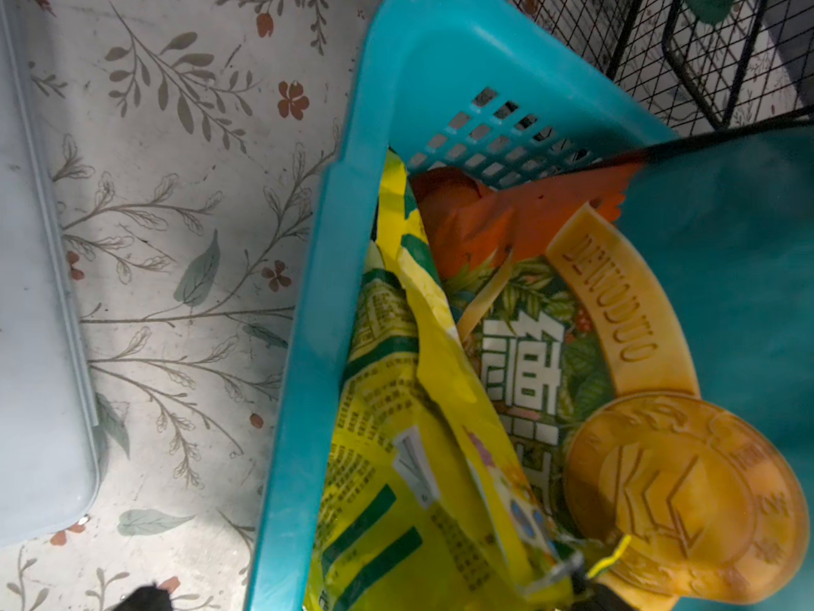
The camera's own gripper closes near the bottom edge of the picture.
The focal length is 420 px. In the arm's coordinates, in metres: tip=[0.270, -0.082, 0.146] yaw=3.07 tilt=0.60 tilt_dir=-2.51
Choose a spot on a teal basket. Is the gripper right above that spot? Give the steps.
Teal basket: pixel (473, 92)
Where the gripper would land: (318, 544)
Gap right in the picture ~ 0.066 m
Gap up in the picture ~ 0.134 m
Picture right, in the arm's axes = (cos(yaw), sin(yaw)) = (cos(3.07), sin(3.07)) = (-0.997, 0.072)
Picture up, in the arm's axes = (-sin(yaw), cos(yaw)) = (-0.072, -0.997)
Move = gap right * picture right + gap up * picture up = 0.066 * (-0.997, 0.072) + 0.134 * (-0.072, -0.997) = (-0.075, -0.129) m
Target = tip + move = (0.270, -0.082) + (-0.075, -0.129) = (0.195, -0.211) m
Distance to move = sqrt((-0.075)**2 + (-0.129)**2) = 0.149 m
Lined up (within 0.02 m)? 0.149 >= 0.02, so no
